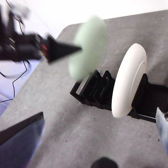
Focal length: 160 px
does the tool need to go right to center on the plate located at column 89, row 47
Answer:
No.
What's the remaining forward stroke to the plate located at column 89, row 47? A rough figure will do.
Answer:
~292 millimetres.
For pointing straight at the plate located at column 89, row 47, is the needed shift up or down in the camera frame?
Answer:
Up.
